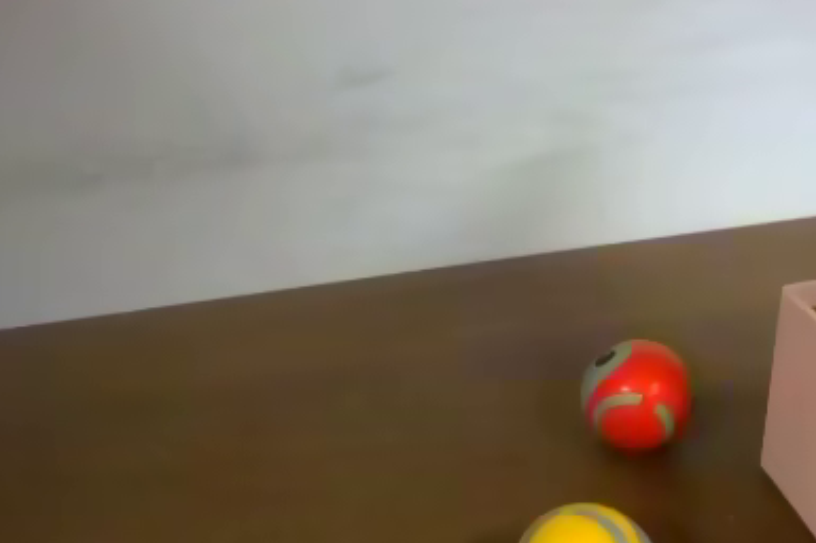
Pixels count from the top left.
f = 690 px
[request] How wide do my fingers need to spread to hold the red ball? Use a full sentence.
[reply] The red ball has a width of 55 mm.
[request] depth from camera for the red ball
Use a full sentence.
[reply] From the lens, the red ball is about 349 mm away.
